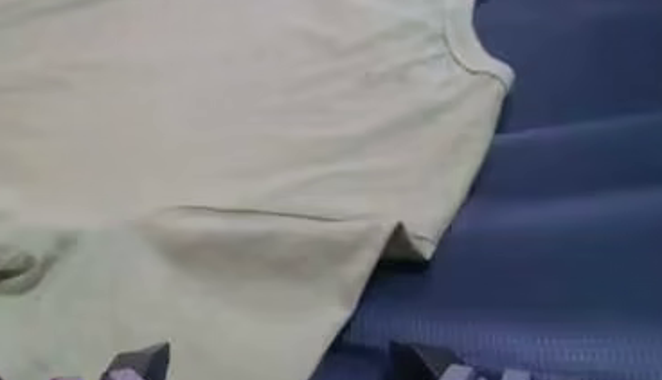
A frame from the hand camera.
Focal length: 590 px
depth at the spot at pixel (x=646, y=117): 358 mm
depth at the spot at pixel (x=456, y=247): 290 mm
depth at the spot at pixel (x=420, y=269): 281 mm
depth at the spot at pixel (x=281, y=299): 264 mm
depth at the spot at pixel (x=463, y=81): 387 mm
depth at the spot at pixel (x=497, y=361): 246 mm
